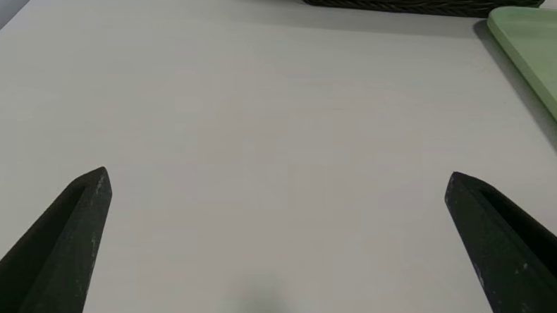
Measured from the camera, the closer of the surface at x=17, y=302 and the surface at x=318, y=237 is the surface at x=17, y=302.
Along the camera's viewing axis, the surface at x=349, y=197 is 10.0 inches out.
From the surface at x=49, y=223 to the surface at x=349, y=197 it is 7.3 inches.
